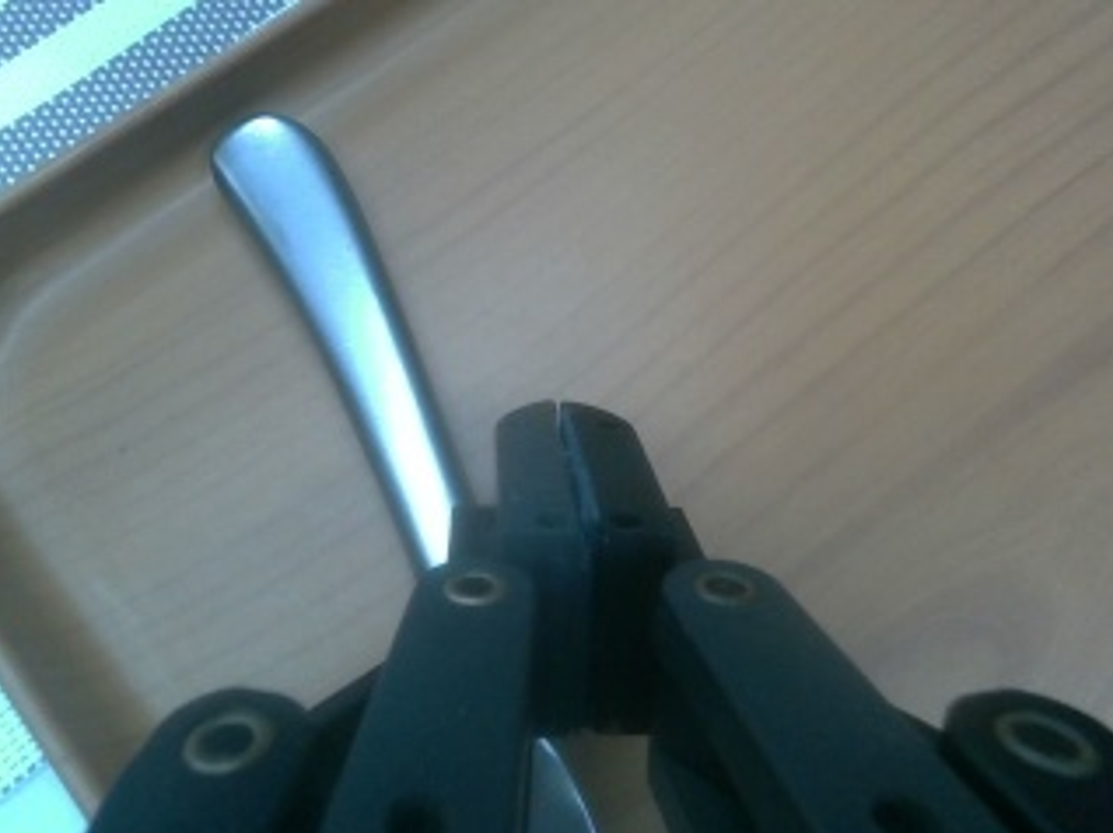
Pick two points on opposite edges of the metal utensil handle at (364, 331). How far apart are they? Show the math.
Real span ≈ 1.3 cm
Edge pixels: (323, 353), (400, 312)
Span in pixels = √((400 − 323)² + (353 − 312)²) = 87 px
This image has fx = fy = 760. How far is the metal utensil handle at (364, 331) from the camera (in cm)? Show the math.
Depth = focal length × real span / span in pixels = 760 × 1.3 / 87 = 11.4 cm
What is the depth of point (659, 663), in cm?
7.6
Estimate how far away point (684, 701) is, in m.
0.07
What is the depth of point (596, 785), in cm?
8.8
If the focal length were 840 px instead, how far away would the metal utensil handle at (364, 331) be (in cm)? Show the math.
Depth = focal length × real span / span in pixels = 840 × 1.3 / 87 = 12.6 cm
